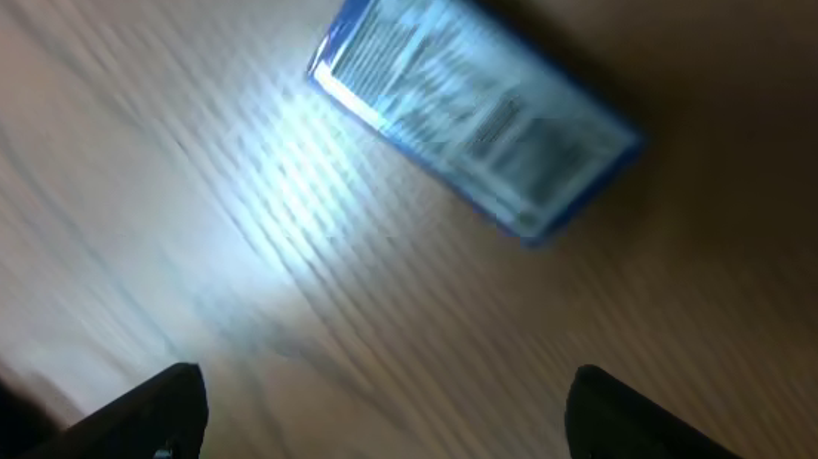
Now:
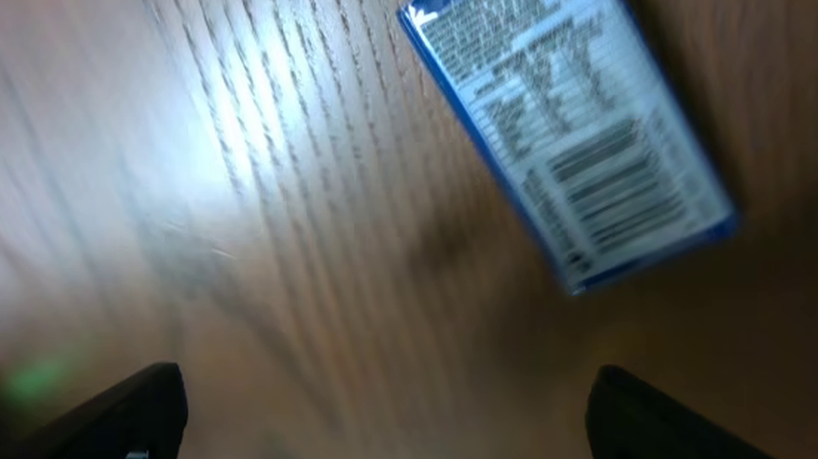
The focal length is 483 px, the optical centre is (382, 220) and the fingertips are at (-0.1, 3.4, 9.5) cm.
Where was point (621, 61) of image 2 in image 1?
[482, 49]
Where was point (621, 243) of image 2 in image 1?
[555, 192]
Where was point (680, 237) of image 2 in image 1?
[600, 170]
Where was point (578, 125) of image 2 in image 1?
[473, 110]
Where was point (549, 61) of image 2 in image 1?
[427, 70]
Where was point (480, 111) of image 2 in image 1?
[394, 127]
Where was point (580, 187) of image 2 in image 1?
[497, 156]
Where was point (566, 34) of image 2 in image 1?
[431, 45]
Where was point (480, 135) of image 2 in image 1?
[402, 146]
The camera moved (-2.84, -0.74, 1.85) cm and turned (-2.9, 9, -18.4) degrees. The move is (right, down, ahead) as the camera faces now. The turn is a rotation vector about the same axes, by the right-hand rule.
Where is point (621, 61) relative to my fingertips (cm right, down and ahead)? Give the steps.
Match in image 1: (482, 49)
Lens distortion: small
With the camera's turn undone = (482, 49) rotated by (2.9, -9, 18.4) degrees = (459, 55)
Shift in x = 459 - 621 = -162 px
Pixels from centre = 459 - 382 = 77 px
Depth = (focal length * move right - pixels from centre * move ahead) / shift = (483 * (-2.84) - 77 * 1.85) / (-162) = (-1371.72 - 142.45) / (-162) = -1514.17 / (-162) = 9.3 cm
Right of the camera = (x - centre x) * depth / focal length = (621 - 382) * 9.3 / 483 = 4.6 cm
Down from the camera = (y - centre y) * depth / focal length = (61 - 220) * 9.3 / 483 = -3.1 cm
From the fingertips = (right, down, depth) - fingertips = (4.6, -3.1, 9.3) - (-0.1, 3.4, 9.5) = (4.7, -6.5, -0.2) cm
Between the fingers? no
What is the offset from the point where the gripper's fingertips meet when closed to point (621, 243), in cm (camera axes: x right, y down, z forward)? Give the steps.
Match in image 1: (555, 192)
Lens distortion: small
With the camera's turn undone = (555, 192) rotated by (2.9, -9, 18.4) degrees = (478, 212)
Shift in x = 478 - 621 = -143 px
Pixels from centre = 478 - 382 = 96 px
Depth = (focal length * move right - pixels from centre * move ahead) / shift = (483 * (-2.84) - 96 * 1.85) / (-143) = (-1371.72 - 177.6) / (-143) = -1549.32 / (-143) = 10.8 cm
Right of the camera = (x - centre x) * depth / focal length = (621 - 382) * 10.8 / 483 = 5.3 cm
Down from the camera = (y - centre y) * depth / focal length = (243 - 220) * 10.8 / 483 = 0.5 cm
From the fingertips = (right, down, depth) - fingertips = (5.3, 0.5, 10.8) - (-0.1, 3.4, 9.5) = (5.4, -2.9, 1.3) cm
Between the fingers? no
